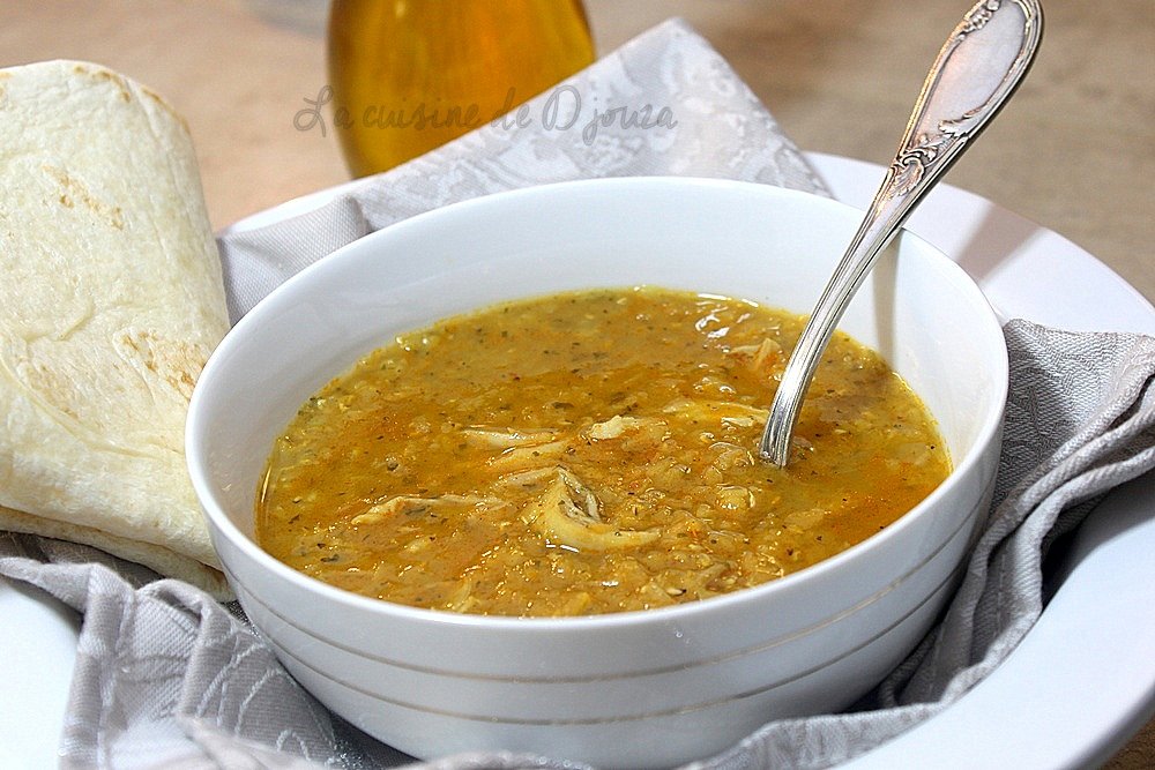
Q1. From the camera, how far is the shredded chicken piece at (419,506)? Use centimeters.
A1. About 36.5 cm.

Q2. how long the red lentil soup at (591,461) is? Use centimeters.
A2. About 12.3 cm.

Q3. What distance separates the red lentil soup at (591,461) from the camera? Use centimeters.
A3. About 37.3 cm.

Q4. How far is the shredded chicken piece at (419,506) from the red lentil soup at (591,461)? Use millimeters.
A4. About 32 mm.

